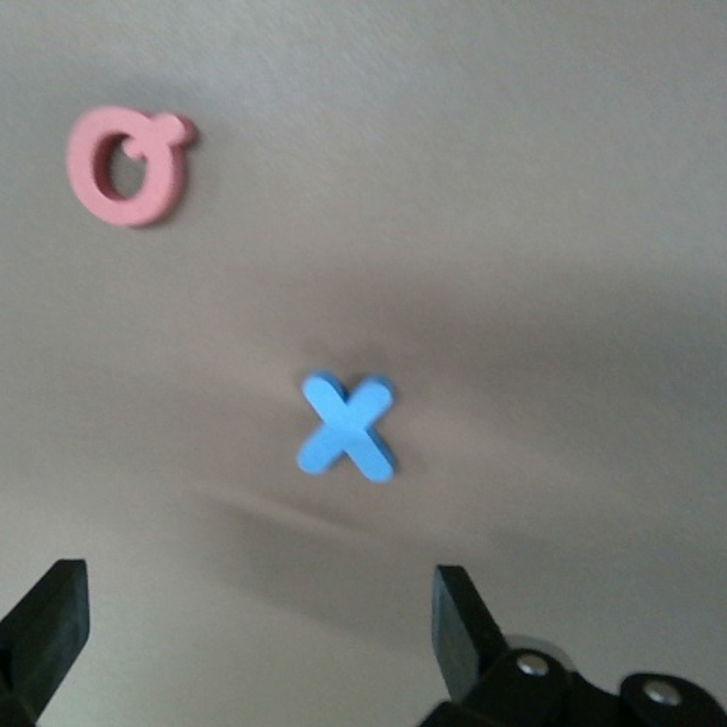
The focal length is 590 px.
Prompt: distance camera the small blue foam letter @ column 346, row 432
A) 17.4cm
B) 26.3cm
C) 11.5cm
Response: A

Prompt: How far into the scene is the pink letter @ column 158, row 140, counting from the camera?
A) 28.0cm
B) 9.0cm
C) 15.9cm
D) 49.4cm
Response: C

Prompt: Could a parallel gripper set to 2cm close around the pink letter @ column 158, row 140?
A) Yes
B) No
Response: B

